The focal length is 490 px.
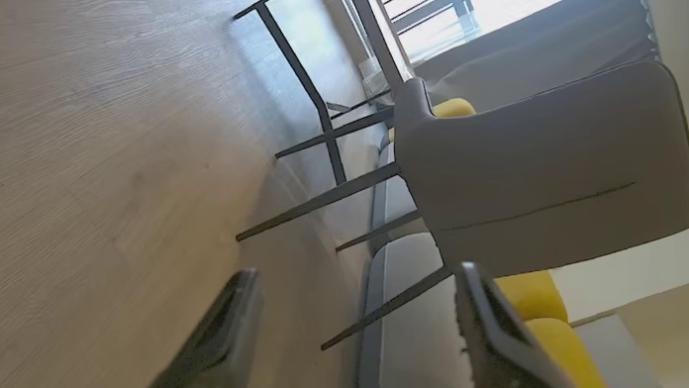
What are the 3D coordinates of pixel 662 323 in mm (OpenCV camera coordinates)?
(1646, 666, 2358)

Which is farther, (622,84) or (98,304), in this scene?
(622,84)

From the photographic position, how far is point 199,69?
54.70 inches

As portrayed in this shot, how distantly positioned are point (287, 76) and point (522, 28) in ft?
7.496

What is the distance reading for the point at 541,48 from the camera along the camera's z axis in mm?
3645

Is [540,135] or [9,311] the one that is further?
[540,135]

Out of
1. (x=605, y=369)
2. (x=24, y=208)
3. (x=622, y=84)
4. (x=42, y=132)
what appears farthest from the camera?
(x=605, y=369)

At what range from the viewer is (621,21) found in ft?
11.618

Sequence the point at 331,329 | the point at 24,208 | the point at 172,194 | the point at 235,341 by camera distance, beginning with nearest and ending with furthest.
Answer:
the point at 235,341
the point at 24,208
the point at 172,194
the point at 331,329

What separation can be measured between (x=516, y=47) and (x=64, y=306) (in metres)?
3.650

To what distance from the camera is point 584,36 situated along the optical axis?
11.799 ft

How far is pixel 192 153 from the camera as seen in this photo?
3.769 ft

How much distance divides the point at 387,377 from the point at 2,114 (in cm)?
101.2

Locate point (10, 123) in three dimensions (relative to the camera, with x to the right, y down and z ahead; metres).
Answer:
(-0.492, -0.104, 0.737)

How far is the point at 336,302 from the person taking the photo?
149.1 cm

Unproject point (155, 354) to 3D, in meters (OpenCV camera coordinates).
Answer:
(-0.299, 0.255, 0.769)

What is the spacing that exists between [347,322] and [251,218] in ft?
1.615

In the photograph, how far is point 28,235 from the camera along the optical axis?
67.5 cm

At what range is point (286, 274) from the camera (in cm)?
128.9

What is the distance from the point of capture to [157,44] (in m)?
1.239

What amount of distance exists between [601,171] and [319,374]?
0.806 m

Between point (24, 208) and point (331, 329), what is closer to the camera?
point (24, 208)

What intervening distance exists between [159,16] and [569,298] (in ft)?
7.745
